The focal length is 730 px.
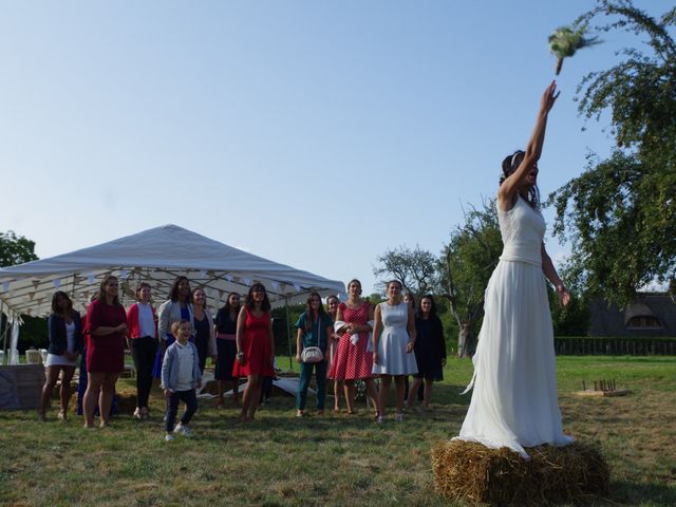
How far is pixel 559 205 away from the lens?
21547 mm

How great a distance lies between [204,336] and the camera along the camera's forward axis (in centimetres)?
1014

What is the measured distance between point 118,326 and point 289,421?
2428 mm

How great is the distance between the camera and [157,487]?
208 inches

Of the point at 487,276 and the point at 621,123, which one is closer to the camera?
the point at 621,123

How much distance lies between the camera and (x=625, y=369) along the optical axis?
22984 millimetres

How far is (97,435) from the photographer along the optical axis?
26.3 feet

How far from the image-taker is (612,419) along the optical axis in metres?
9.70

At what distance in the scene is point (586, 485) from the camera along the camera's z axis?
479 cm

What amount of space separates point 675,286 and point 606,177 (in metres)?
3.59

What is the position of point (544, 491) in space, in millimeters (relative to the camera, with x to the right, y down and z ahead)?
(1299, 1499, 4605)

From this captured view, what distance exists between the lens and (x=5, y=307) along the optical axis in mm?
17281

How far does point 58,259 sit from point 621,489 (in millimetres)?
9436

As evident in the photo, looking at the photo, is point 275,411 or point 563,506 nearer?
point 563,506

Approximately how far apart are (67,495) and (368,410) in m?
6.11

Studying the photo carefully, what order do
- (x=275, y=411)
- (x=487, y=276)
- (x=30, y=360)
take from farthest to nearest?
(x=487, y=276)
(x=30, y=360)
(x=275, y=411)

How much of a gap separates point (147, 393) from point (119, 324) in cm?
153

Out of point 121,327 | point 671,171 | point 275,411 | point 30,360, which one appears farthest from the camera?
point 30,360

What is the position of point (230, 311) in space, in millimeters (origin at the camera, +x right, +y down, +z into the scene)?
(-1726, 927, 11781)

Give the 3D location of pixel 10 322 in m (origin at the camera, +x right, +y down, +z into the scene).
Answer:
(-7.60, 1.60, 16.97)

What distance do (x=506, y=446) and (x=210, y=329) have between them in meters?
6.30

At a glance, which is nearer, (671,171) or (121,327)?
(121,327)

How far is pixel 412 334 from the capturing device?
974 centimetres
